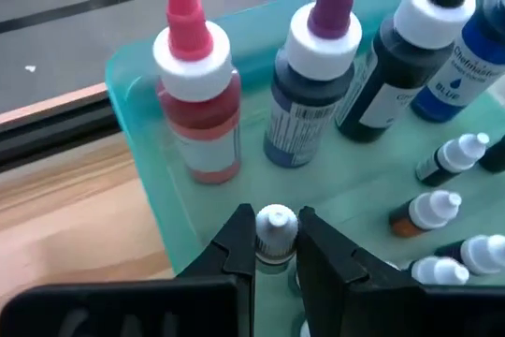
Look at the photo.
Which side of the translucent teal tray @ <357, 182> do I nudge, right or left, so it ends up farther from the middle of the image?
(A) left (B) right
(A) left
Approaching the tiny white bottle cap @ <276, 216> to sweep it over to the small white-capped bottle @ <425, 213>: come at it from the right or left, in camera terms?
(A) right (B) left
(B) left
If you packed items into a bag while scanning the picture left to right, would the tiny white bottle cap @ <276, 216> go in after the small white-capped bottle @ <425, 213>?
(A) yes (B) no
(B) no
